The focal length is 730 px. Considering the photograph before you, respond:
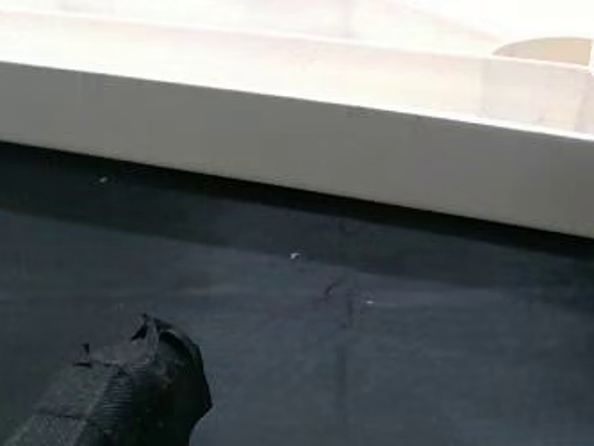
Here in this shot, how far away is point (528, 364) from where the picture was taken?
17.2 centimetres

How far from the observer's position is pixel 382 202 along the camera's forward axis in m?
0.225

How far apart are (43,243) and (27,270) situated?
0.012 metres

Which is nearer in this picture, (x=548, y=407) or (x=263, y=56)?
(x=548, y=407)

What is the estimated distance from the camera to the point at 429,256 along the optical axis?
8.27 inches

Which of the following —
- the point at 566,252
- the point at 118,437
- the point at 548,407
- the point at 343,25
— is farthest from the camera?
the point at 343,25

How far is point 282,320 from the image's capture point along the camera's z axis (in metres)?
0.194

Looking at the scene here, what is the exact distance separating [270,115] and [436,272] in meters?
0.067

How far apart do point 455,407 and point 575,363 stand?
0.033 m

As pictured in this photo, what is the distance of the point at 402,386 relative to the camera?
170mm

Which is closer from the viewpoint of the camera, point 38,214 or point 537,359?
point 537,359

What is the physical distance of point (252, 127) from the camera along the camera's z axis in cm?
22.5

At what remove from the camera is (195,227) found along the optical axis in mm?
232

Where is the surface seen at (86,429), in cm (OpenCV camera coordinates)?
(-2.0, 2.0, 7.2)

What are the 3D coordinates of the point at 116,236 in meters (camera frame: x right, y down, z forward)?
(-0.055, 0.004, 0.233)

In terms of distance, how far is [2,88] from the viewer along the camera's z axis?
0.848ft

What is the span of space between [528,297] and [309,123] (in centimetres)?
7.9

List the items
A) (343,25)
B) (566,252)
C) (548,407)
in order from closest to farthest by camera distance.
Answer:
(548,407), (566,252), (343,25)

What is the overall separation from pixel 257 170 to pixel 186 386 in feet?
0.474

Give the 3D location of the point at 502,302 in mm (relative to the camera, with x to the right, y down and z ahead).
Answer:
(55, 21, 191)

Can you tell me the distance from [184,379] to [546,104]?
0.160 meters

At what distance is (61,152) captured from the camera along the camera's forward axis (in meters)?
0.276
